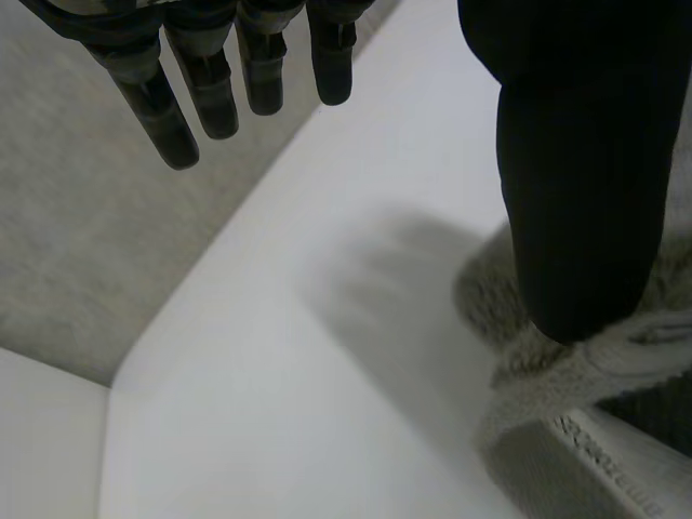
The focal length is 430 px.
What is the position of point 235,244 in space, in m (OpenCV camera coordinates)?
(-0.122, -0.020, 0.464)

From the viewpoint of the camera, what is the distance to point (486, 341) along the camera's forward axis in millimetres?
176

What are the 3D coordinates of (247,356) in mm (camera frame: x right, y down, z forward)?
(-73, 68, 311)

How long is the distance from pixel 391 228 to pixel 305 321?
83 millimetres

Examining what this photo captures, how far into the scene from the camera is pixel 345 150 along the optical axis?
1.267 ft

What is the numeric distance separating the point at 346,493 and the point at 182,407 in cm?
20.8

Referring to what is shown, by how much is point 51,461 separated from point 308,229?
30.3 centimetres

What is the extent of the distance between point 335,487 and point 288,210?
271 mm

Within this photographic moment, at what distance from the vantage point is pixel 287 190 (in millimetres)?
437

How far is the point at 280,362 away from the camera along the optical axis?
0.275m

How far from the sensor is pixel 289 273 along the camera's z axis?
33.5 centimetres

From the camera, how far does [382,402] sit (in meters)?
0.197

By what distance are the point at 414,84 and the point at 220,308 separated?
10.39 inches

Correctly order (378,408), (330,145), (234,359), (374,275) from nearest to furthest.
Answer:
(378,408), (374,275), (234,359), (330,145)

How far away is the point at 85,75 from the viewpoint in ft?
1.384

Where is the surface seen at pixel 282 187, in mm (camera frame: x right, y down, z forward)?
(-69, -81, 455)

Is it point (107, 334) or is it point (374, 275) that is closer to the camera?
point (374, 275)

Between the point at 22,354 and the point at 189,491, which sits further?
the point at 22,354

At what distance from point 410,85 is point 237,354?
0.865 ft

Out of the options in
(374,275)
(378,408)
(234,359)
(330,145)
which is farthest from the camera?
(330,145)

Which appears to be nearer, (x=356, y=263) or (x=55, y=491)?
(x=356, y=263)

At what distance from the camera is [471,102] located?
27.8cm

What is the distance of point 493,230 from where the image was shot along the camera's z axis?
20.3 cm
